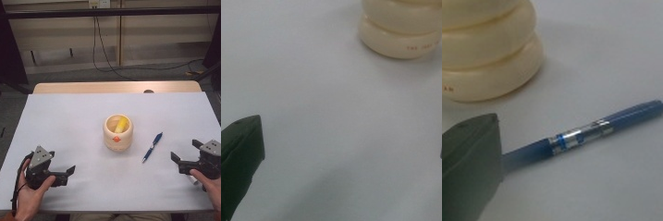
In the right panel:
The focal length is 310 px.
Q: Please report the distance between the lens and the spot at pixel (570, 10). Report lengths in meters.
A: 0.381
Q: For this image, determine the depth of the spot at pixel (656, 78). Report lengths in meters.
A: 0.252
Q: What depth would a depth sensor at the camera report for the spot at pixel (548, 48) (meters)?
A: 0.318
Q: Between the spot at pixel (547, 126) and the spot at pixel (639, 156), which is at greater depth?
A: spot at pixel (547, 126)
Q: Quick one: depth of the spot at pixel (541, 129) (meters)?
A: 0.230
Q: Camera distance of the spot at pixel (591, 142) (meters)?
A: 0.212
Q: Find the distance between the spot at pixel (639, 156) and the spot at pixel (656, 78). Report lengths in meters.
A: 0.087
